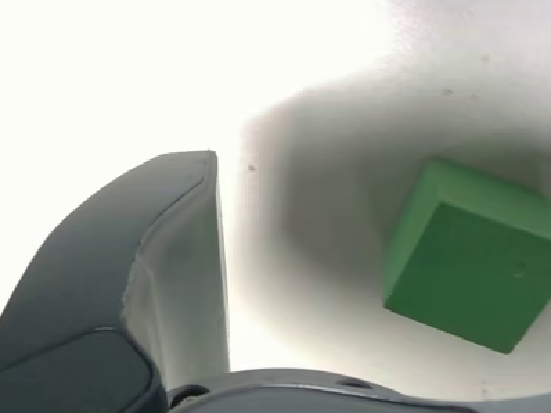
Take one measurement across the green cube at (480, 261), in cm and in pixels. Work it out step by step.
Actual size ≈ 5.1 cm
Edges: (453, 333), (509, 185)
Size in the image = √((509 − 453)² + (333 − 185)²) = 158 px
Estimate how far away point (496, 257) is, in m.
0.151
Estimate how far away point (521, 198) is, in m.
0.169
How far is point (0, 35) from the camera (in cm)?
20.7
